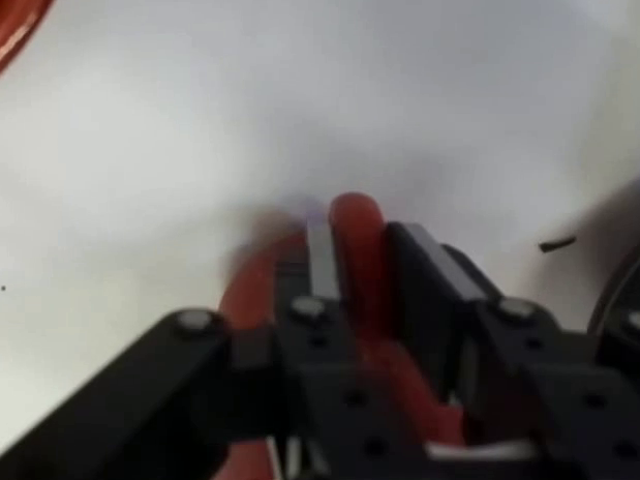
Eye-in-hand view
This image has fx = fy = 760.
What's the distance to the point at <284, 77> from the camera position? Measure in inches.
7.5 in
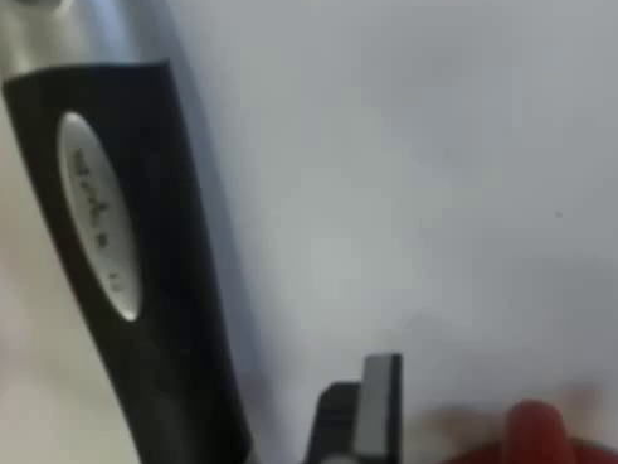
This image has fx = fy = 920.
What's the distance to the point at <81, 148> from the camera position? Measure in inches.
6.6 in
